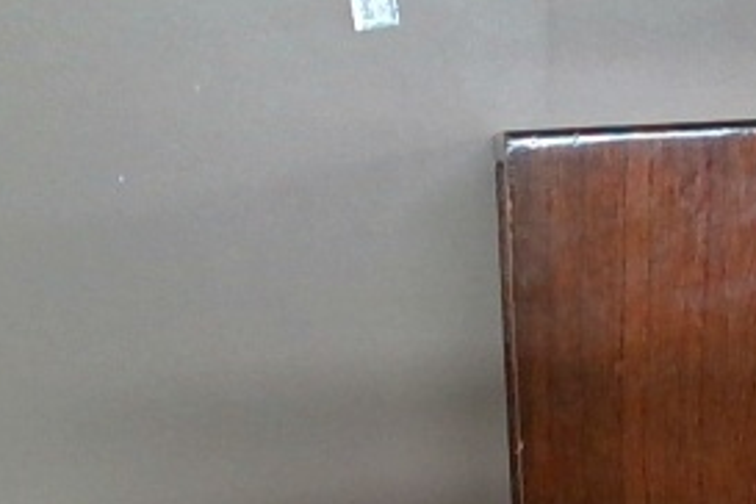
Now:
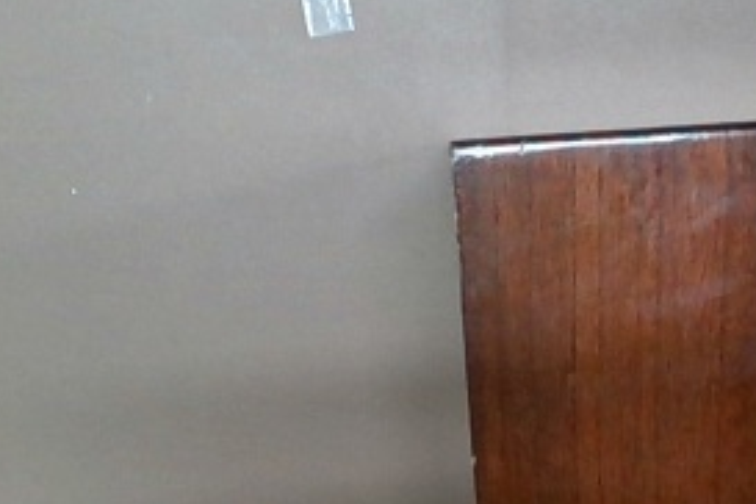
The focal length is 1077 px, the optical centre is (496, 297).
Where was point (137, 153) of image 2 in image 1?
[184, 142]
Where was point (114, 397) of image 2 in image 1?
[157, 382]
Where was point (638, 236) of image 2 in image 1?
[687, 228]
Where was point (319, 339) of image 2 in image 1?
[359, 328]
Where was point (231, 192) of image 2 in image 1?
[275, 182]
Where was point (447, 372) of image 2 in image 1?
[484, 364]
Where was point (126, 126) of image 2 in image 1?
[174, 115]
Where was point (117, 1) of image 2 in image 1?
out of view
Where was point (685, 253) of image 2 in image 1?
[733, 245]
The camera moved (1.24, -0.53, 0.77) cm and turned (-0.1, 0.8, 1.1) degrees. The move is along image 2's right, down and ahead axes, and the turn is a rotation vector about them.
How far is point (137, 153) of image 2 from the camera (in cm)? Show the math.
Same point in image 1: (184, 142)
Lens distortion: small
With the camera's turn undone = (184, 142) rotated by (0.1, -0.8, -1.1) degrees = (165, 146)
Parallax in x = 165 - 137 = 28 px
Pixels from centre = 165 - 496 = -331 px
Depth = (focal length · move right - pixels from centre · move ahead) / parallax = (1077 · 1.24 - (-331) · 0.77) / 28 = (1335.48 - (-254.87)) / 28 = 1590.35 / 28 = 56.8 cm
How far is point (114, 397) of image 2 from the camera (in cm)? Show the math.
Same point in image 1: (157, 382)
Lens distortion: small
With the camera's turn undone = (157, 382) rotated by (0.1, -0.8, -1.1) degrees = (142, 387)
Parallax in x = 142 - 114 = 28 px
Pixels from centre = 142 - 496 = -354 px
Depth = (focal length · move right - pixels from centre · move ahead) / parallax = (1077 · 1.24 - (-354) · 0.77) / 28 = (1335.48 - (-272.58)) / 28 = 1608.06 / 28 = 57.4 cm
